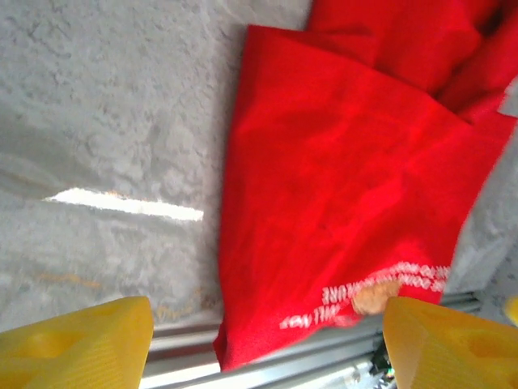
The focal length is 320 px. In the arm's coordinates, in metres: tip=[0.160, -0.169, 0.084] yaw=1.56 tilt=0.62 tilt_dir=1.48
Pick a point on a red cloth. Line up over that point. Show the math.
Red cloth: at (369, 135)
Spot straight below the gripper: (173, 207)
Error right in the picture ≈ 0.106 m
Error up in the picture ≈ 0.021 m
Picture right, in the arm's axes = (cos(yaw), sin(yaw)) = (cos(1.56), sin(1.56)) = (0.011, 1.000)
Picture up, in the arm's axes = (-sin(yaw), cos(yaw)) = (-1.000, 0.011)
Move = error right * picture right + error up * picture up = 0.106 * (0.011, 1.000) + 0.021 * (-1.000, 0.011) = (-0.020, 0.106) m
New position = tip + move = (0.160, -0.169) + (-0.020, 0.106) = (0.140, -0.063) m
Distance to move = sqrt((-0.020)^2 + 0.106^2) = 0.108 m
Lined up to begin with (within 0.02 m)? 0.108 >= 0.02, so no
